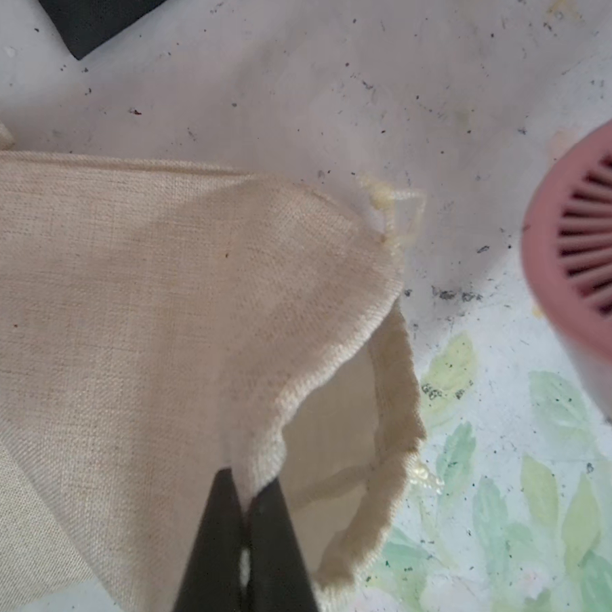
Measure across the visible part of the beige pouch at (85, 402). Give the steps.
Physical size ≈ 18.2 cm
Endpoints: (75, 578), (101, 159)
Size in the image = √((101 - 75)² + (578 - 159)²) = 420 px
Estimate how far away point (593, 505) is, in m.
0.276
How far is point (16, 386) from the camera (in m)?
0.149
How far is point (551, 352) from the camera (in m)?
0.271
